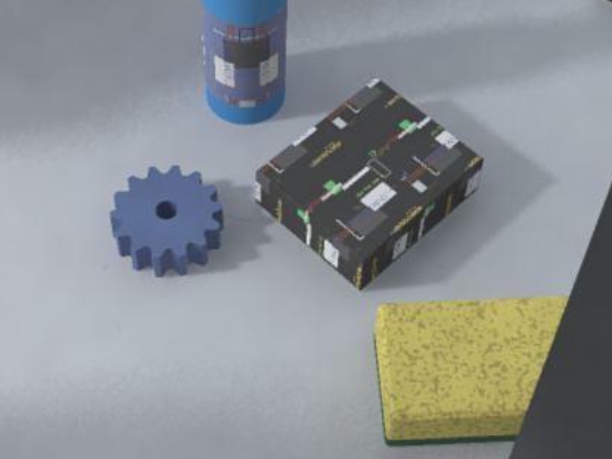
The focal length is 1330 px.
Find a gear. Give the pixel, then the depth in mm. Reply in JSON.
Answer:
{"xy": [167, 220], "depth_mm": 638}

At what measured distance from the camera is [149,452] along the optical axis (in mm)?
592

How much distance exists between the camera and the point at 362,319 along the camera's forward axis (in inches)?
24.89

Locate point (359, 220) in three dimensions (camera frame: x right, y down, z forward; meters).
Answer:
(0.025, -0.004, 0.630)

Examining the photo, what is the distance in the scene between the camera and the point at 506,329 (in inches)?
23.51

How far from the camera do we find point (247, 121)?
692mm

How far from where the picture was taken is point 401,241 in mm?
639

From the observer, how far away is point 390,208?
63.4cm

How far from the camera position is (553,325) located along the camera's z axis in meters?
0.60

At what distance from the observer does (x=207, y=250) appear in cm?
63.8

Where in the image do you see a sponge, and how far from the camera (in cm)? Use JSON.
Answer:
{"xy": [460, 366], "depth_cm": 58.6}

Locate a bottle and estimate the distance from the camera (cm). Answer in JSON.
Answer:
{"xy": [244, 9], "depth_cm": 62.1}

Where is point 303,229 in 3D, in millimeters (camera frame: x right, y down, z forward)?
(-1, 0, 645)

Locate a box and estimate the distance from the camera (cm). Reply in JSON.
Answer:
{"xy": [367, 182], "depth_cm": 64.2}
